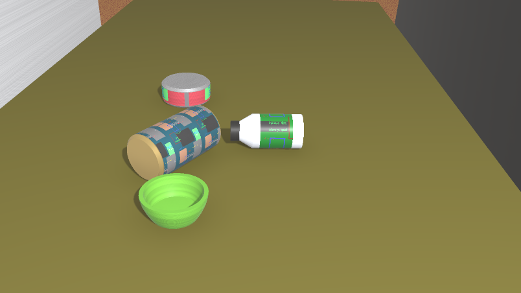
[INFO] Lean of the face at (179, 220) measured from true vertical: 19°
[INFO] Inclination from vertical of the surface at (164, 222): 22°
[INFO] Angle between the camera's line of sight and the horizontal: 30°
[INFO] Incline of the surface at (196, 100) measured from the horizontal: 90°
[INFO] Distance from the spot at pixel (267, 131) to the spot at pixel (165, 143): 0.15 meters
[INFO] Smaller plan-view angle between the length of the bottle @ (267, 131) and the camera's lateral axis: 3°
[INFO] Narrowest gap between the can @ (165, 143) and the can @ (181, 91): 0.11 meters
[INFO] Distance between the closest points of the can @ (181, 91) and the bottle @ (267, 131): 0.13 meters
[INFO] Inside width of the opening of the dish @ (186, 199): 0.07 meters
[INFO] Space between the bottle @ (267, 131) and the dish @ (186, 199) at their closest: 0.12 meters
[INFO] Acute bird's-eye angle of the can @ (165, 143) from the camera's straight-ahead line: 33°
